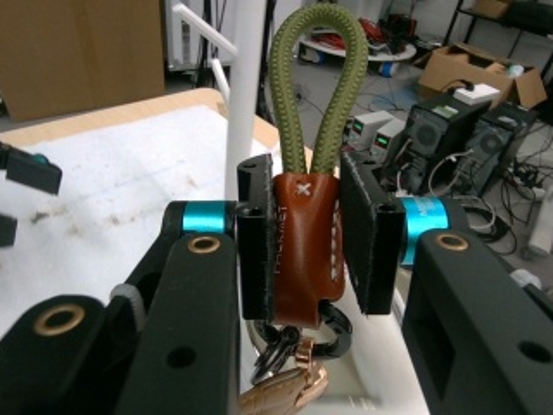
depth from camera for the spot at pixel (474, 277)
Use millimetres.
63 millimetres.
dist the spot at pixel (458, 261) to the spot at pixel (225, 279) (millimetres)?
41 millimetres.
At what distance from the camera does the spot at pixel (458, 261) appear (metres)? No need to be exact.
0.07 metres.
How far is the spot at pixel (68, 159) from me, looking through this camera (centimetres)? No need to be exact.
45 centimetres.
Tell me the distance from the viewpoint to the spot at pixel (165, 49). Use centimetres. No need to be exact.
206 centimetres.
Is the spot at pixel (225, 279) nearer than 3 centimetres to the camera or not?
No.
